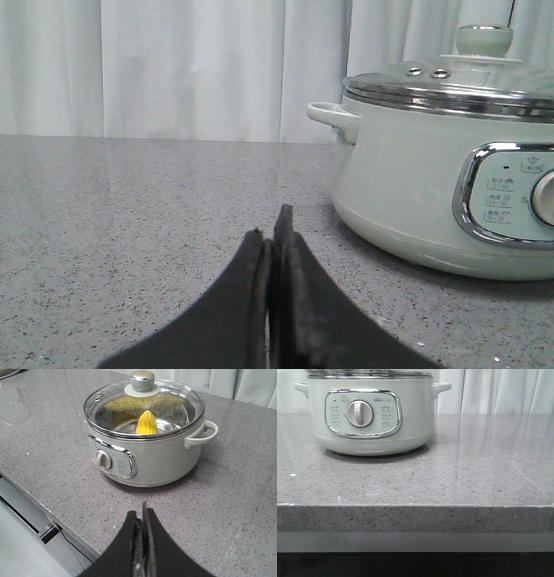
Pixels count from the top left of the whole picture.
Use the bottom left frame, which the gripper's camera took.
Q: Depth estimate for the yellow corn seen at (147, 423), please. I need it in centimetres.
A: About 46.8 centimetres.
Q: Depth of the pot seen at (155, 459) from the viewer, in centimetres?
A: About 37.4 centimetres.
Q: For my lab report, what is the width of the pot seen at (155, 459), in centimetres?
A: About 24.6 centimetres.
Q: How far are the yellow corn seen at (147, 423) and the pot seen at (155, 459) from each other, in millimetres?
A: About 126 millimetres.
